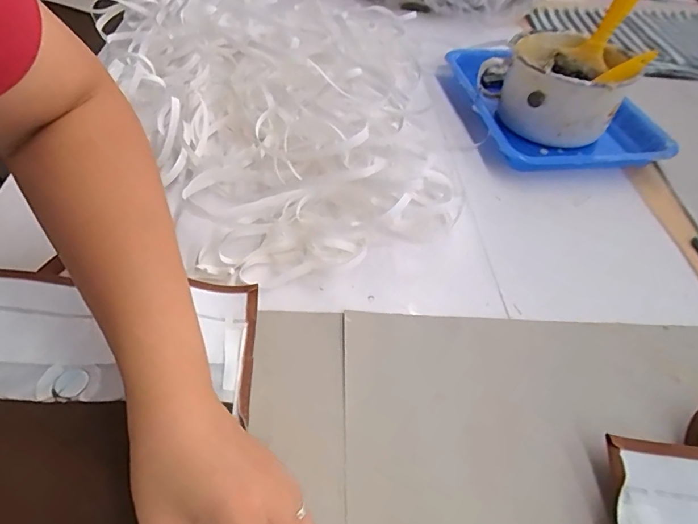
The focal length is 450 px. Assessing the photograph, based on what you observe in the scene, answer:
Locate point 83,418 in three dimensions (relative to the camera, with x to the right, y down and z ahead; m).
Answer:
(-0.166, 0.098, 0.281)

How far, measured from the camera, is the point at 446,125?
0.593 metres

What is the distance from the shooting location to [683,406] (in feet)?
1.049

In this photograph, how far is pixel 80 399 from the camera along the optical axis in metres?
0.289

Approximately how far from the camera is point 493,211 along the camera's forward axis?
49.1 centimetres

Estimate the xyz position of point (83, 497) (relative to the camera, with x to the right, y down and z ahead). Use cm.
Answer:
(-15.1, 13.3, 25.5)

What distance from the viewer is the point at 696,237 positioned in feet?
1.441

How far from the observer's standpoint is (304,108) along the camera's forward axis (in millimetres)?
430

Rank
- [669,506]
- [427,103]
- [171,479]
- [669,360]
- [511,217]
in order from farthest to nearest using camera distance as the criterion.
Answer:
[427,103] > [511,217] > [669,360] > [669,506] > [171,479]

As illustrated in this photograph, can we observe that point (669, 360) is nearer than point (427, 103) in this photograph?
Yes

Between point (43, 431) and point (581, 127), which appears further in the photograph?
point (581, 127)

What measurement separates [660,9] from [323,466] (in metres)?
0.917

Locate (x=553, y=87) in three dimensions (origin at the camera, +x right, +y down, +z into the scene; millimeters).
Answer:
(217, -185, 477)

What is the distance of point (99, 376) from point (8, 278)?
0.355ft

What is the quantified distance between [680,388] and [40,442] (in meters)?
0.436

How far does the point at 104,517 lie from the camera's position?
250mm

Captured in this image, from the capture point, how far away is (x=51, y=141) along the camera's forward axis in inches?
10.67

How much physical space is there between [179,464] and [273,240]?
21.2 cm

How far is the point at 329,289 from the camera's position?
0.382m

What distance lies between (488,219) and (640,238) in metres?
0.143

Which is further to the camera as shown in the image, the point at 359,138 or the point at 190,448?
the point at 359,138

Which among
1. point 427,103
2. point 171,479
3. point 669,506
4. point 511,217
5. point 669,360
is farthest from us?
point 427,103

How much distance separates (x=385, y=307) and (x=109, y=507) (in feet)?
0.754
